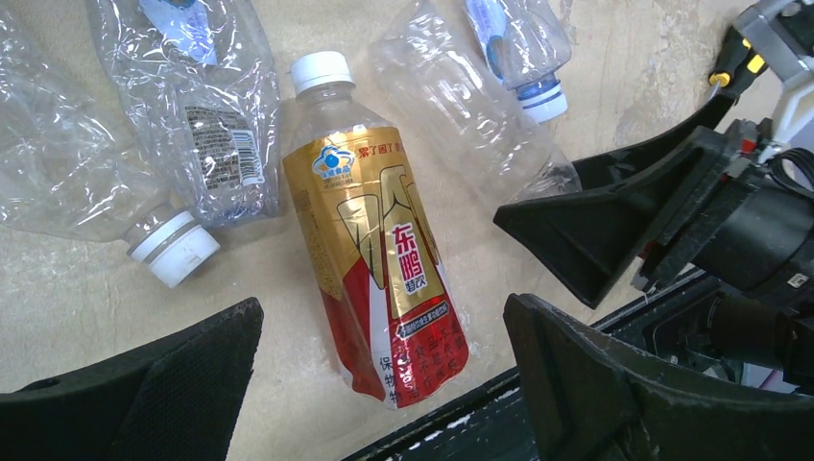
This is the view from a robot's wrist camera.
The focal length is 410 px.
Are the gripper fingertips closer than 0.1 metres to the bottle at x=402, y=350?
yes
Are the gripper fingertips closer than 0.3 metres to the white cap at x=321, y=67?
yes
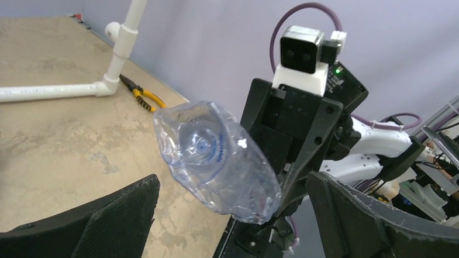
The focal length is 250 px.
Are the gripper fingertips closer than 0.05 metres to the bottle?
yes
